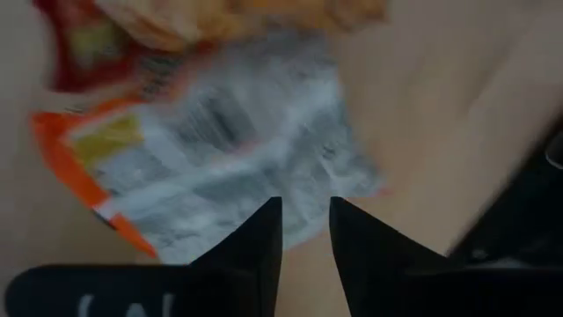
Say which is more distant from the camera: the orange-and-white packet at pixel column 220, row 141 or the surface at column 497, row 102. surface at column 497, row 102
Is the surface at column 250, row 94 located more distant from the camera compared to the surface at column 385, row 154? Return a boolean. False
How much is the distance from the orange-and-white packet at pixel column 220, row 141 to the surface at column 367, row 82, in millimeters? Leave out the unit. 82
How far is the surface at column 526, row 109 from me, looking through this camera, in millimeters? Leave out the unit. 168
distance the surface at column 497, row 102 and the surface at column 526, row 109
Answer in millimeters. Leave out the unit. 22
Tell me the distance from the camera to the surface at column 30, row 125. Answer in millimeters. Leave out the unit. 139
